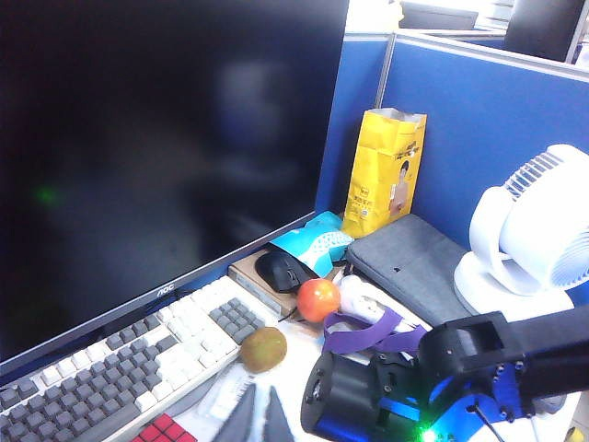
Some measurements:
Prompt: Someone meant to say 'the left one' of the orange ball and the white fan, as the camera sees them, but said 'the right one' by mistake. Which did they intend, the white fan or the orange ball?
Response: the orange ball

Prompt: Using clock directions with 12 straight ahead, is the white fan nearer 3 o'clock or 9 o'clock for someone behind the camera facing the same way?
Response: 3 o'clock

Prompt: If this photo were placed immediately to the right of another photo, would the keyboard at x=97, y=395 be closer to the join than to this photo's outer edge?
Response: yes

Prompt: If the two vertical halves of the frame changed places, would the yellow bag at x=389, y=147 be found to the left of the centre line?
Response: yes

